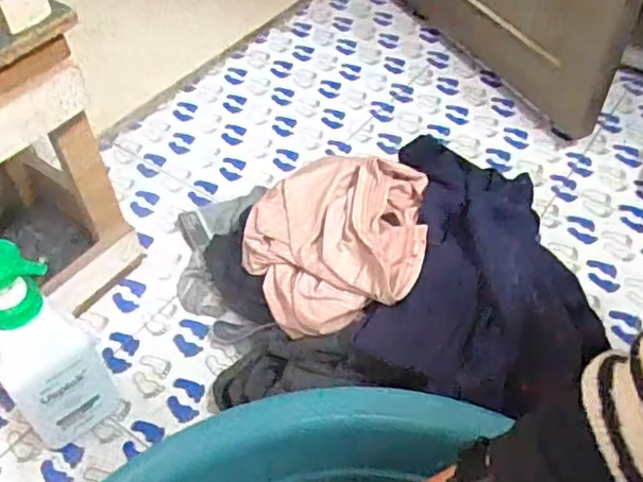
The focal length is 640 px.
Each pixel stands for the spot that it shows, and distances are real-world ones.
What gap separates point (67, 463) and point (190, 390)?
13.4cm

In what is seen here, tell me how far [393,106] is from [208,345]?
0.507 meters

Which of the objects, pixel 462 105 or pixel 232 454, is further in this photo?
pixel 462 105

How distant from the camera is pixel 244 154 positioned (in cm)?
93.5

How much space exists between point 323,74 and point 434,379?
663 mm

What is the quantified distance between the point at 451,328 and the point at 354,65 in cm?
65.2

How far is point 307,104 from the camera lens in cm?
101.3

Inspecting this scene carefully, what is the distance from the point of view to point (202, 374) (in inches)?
27.43

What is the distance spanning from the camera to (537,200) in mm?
875

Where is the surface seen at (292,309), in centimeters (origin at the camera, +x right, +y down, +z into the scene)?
(-2.7, 6.5, 61.6)

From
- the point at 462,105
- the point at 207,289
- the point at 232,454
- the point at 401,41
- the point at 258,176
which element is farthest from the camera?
the point at 401,41

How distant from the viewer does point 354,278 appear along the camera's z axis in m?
0.610

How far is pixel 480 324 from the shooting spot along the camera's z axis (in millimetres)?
564

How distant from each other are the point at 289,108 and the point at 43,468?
24.09 inches

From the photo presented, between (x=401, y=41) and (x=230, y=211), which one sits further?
(x=401, y=41)

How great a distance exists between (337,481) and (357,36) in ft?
2.769

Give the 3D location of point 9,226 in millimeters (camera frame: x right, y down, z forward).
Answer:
(-379, -17, 790)

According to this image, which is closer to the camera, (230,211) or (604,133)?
(230,211)

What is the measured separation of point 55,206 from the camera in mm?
814

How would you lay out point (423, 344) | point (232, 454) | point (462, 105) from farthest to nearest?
point (462, 105) → point (423, 344) → point (232, 454)

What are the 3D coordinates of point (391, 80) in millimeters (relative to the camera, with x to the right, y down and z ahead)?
(115, -264, 1054)

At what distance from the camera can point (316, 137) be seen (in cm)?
97.0

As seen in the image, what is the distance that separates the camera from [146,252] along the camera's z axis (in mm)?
808
